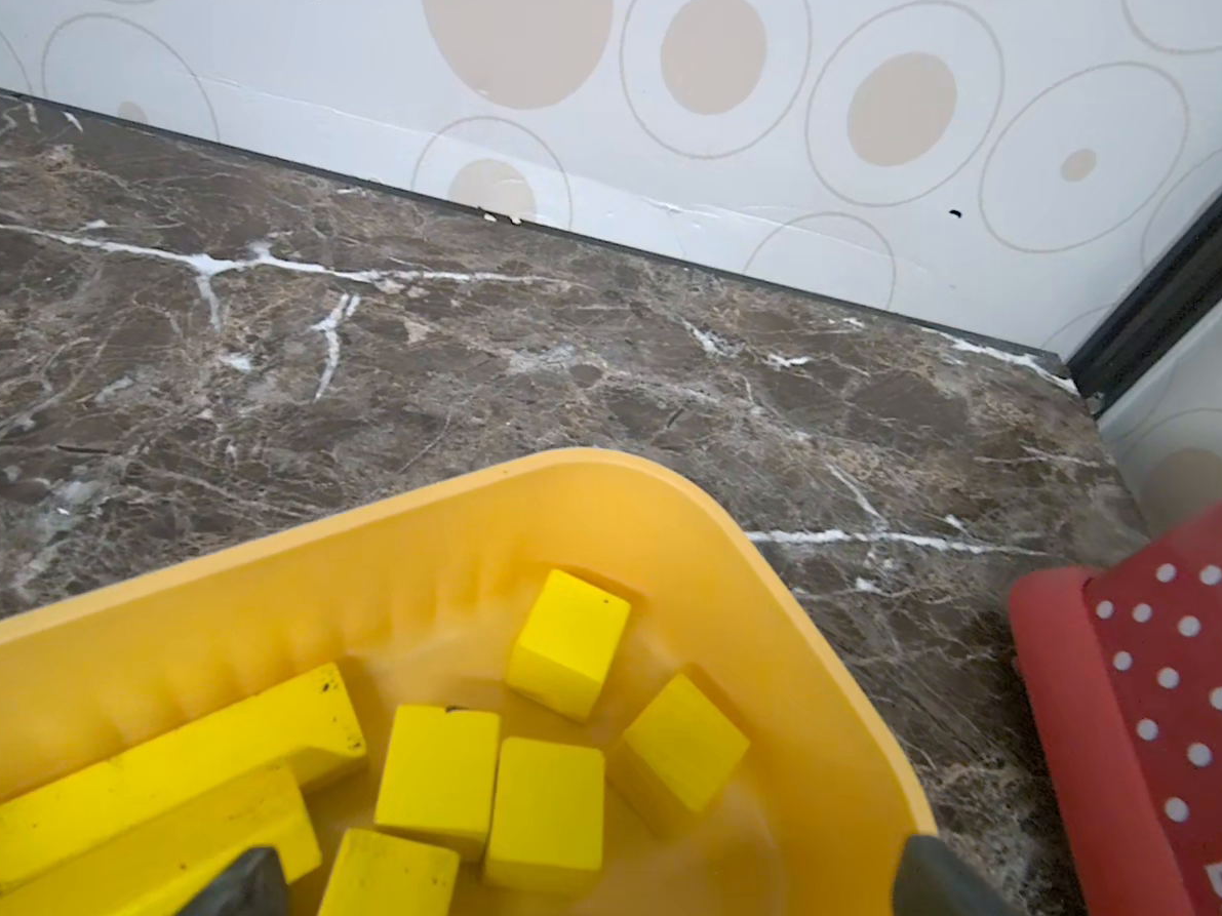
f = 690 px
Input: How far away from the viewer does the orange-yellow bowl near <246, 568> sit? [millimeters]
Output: About 181 millimeters from the camera.
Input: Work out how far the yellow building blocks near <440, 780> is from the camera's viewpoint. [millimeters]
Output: Depth: 188 millimeters.
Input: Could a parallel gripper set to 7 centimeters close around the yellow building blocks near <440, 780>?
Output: yes
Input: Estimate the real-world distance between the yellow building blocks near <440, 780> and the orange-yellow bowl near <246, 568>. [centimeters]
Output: They're about 7.4 centimeters apart.
